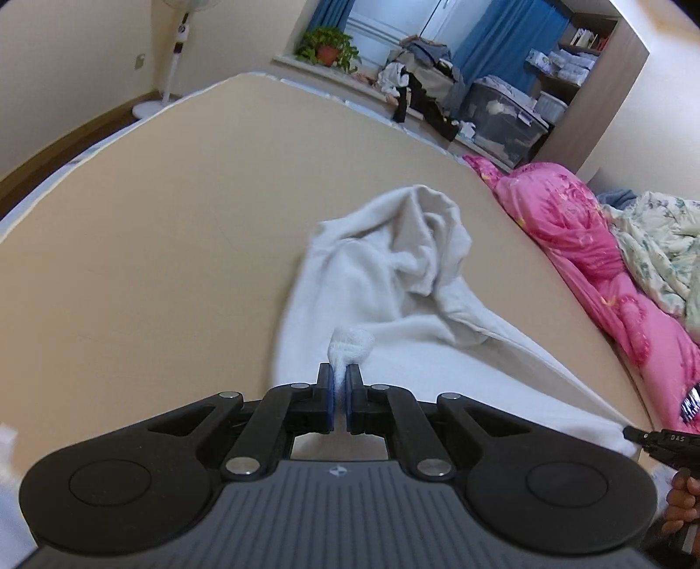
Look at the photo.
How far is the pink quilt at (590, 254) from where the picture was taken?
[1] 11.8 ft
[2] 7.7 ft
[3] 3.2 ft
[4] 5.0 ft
[3] 3.2 ft

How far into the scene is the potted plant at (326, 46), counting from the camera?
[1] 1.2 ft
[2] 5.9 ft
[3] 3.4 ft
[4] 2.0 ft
[2] 5.9 ft

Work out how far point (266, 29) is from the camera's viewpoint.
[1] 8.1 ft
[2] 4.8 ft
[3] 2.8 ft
[2] 4.8 ft

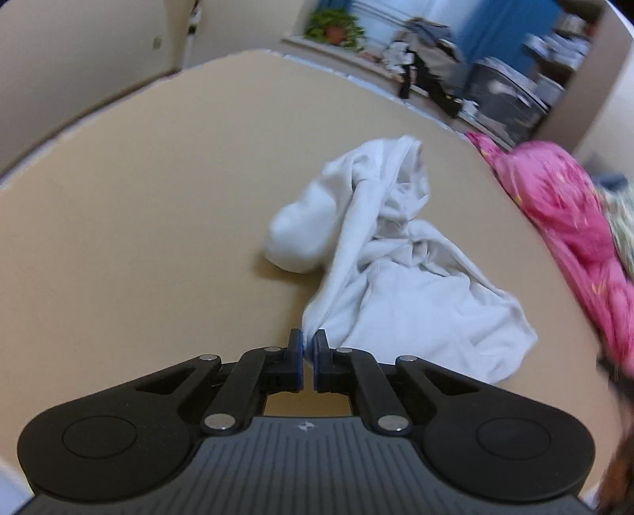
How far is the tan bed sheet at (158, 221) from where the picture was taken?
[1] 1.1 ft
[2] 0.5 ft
[1] 1.1 ft

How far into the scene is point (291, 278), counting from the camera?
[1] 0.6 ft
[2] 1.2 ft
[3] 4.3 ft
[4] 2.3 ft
[2] 1.2 ft

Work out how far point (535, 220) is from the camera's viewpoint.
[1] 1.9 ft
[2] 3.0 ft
[2] 3.0 ft

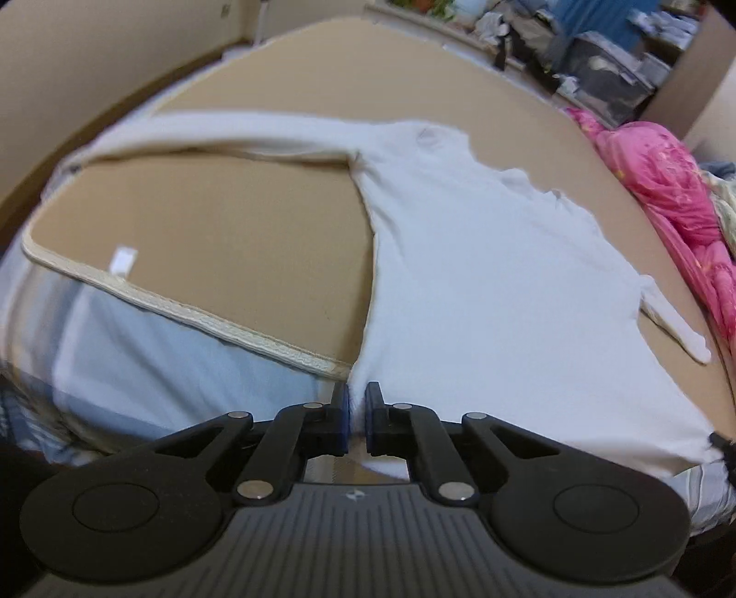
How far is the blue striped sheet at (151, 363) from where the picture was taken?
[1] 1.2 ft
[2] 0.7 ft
[2] 0.7 ft

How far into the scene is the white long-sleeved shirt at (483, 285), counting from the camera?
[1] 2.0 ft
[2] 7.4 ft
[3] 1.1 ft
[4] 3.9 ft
[3] 1.1 ft

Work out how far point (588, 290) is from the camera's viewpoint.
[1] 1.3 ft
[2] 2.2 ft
[1] 1.3 ft

